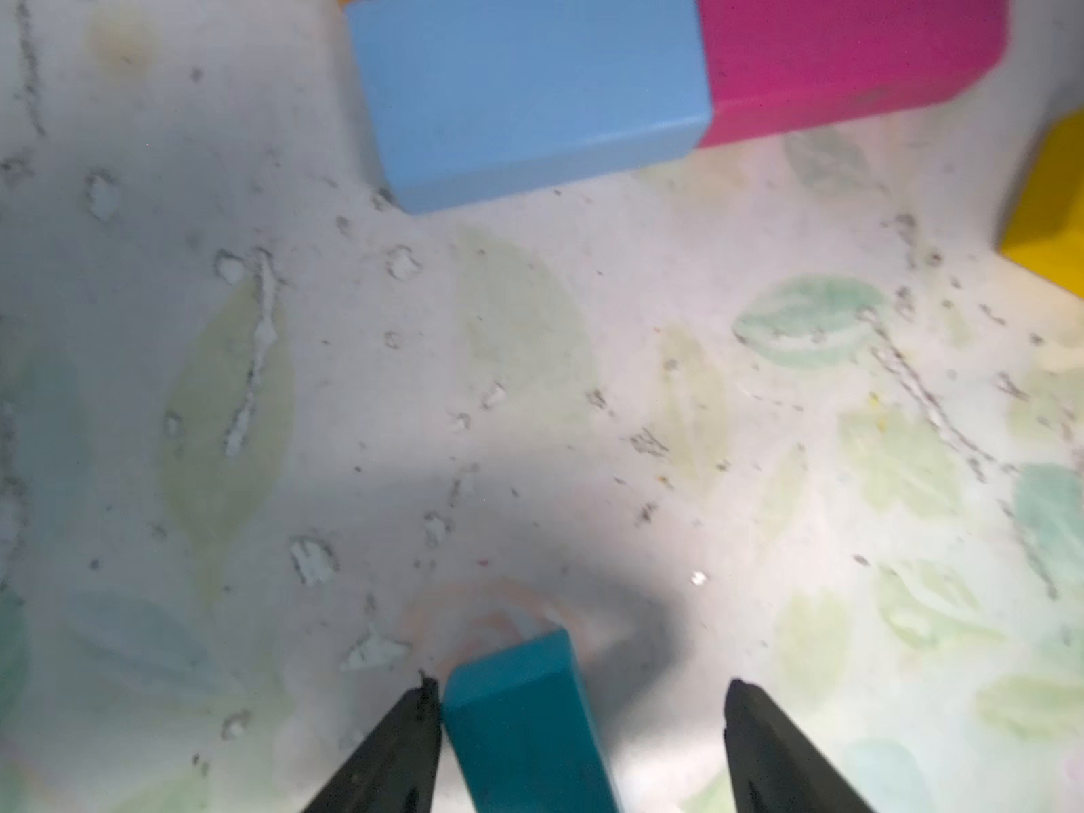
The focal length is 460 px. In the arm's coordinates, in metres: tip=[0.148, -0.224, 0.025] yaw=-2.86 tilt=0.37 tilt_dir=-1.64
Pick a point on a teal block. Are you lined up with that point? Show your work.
Teal block: at (525, 731)
Spot straight below the gripper: (586, 682)
Offset right in the picture: about -0.013 m
Offset up in the picture: about -0.004 m
Picture right, in the arm's axes = (cos(yaw), sin(yaw)) = (cos(-2.86), sin(-2.86)) = (-0.961, -0.278)
Picture up, in the arm's axes = (-sin(yaw), cos(yaw)) = (0.278, -0.961)
Move = offset right * picture right + offset up * picture up = -0.013 * (-0.961, -0.278) + (-0.004) * (0.278, -0.961) = (0.011, 0.007) m
Goal = tip + move = (0.148, -0.224) + (0.011, 0.007) = (0.159, -0.217) m
Distance to move = sqrt(0.011^2 + 0.007^2) = 0.013 m
Lined up (within 0.02 m)? 0.013 < 0.02, so yes
